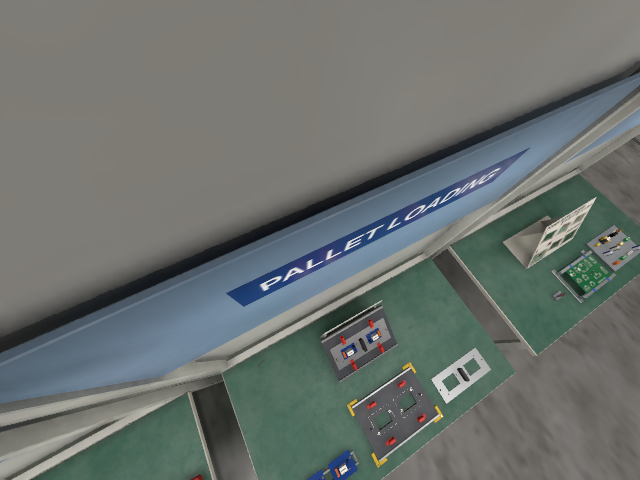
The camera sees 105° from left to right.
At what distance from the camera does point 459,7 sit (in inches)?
7.22

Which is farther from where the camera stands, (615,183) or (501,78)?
(615,183)

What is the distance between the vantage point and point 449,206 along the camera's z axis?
579mm

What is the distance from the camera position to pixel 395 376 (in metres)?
1.153

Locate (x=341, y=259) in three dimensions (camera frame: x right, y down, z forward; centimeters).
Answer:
(4.3, 3.9, 49.4)

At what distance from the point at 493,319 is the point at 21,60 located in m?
2.738

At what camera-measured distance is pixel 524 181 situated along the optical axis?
768mm

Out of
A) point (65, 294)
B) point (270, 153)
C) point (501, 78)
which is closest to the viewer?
point (270, 153)

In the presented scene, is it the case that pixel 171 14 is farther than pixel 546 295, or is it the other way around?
pixel 546 295

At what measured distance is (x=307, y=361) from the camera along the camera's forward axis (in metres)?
1.168

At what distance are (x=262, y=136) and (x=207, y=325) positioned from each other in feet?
1.158

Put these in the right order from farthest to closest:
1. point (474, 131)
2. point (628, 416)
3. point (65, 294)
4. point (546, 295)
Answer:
point (628, 416) → point (546, 295) → point (474, 131) → point (65, 294)

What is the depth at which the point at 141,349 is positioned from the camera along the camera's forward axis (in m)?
0.357

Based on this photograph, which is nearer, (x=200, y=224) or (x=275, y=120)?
(x=275, y=120)

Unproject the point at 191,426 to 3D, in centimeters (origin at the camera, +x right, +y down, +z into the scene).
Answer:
(-54.4, 79.0, 104.0)

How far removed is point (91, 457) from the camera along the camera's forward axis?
981 mm

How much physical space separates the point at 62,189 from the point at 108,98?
0.071 meters

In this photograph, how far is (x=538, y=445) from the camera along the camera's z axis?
179.0cm

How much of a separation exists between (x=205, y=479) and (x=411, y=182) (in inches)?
52.83

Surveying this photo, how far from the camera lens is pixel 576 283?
55.75 inches

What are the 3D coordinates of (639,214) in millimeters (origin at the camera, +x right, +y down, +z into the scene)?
(3549, -283, 2729)

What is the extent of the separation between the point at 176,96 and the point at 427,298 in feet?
4.652

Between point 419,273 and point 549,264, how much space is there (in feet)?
2.638
